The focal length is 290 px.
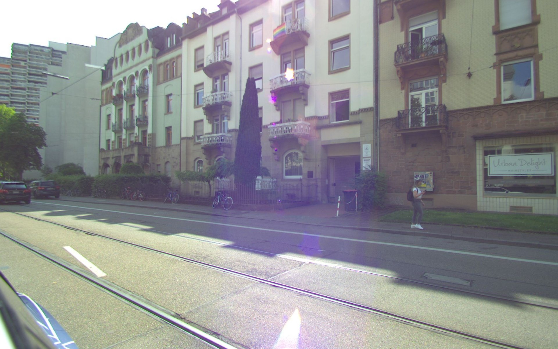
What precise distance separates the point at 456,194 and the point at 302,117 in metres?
10.5

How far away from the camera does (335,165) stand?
21151mm

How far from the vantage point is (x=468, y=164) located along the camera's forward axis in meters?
14.5

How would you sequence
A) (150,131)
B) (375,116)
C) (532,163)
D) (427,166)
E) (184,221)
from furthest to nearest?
(150,131), (375,116), (427,166), (532,163), (184,221)

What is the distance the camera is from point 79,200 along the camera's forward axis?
2591 cm

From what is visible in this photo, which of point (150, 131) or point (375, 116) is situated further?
point (150, 131)

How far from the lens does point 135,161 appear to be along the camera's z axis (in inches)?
1231

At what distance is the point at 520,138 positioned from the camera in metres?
13.3

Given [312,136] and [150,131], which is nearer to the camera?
[312,136]

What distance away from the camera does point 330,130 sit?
19.1 m

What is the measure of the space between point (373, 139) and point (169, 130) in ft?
73.3

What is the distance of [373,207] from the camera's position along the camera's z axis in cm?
1527

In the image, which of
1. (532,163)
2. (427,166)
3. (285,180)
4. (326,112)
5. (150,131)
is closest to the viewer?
(532,163)

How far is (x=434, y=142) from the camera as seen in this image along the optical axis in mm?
15473

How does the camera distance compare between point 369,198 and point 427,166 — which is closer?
point 369,198

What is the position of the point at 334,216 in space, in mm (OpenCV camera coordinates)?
(2662, 1874, 12902)

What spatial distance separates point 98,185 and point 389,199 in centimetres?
2538

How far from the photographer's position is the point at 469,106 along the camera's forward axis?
14579 millimetres

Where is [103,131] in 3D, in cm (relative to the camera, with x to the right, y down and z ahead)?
(-2426, -583, 4113)

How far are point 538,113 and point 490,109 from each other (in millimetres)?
1793

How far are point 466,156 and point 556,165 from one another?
3.30m

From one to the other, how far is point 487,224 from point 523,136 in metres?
6.69

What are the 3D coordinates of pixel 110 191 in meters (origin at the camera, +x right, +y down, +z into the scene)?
(-14.58, 1.57, 25.72)
